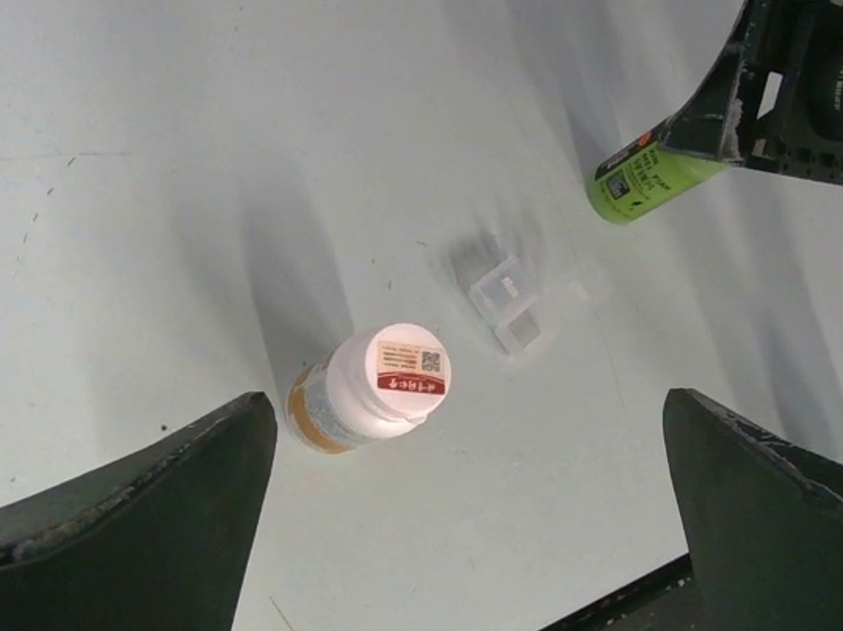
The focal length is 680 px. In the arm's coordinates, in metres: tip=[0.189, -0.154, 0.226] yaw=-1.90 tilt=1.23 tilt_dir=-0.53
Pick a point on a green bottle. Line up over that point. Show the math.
Green bottle: at (647, 173)
Where the gripper would land: (254, 482)
Error right in the image ≈ 0.234 m
Error up in the image ≈ 0.212 m
Image right, in the arm's axes = (cos(yaw), sin(yaw)) = (cos(-1.90), sin(-1.90)) = (-0.323, -0.946)
Image up, in the arm's axes = (-sin(yaw), cos(yaw)) = (0.946, -0.323)
Move = error right × image right + error up × image up = 0.234 × (-0.323, -0.946) + 0.212 × (0.946, -0.323) = (0.125, -0.290) m
Target = tip + move = (0.189, -0.154) + (0.125, -0.290) = (0.314, -0.444) m
Distance to move = √(0.125² + (-0.290)²) = 0.316 m
Lined up before the move (within 0.02 m)? 0.316 ≥ 0.02, so no
